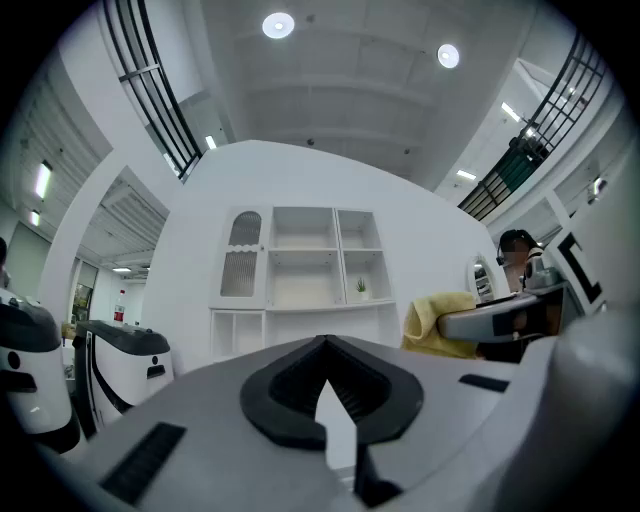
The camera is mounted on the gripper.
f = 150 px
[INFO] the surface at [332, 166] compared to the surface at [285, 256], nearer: The surface at [285, 256].
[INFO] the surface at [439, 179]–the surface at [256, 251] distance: 542.9 cm.
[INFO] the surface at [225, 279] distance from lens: 70.6 cm.
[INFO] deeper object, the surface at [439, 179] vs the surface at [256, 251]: The surface at [439, 179].
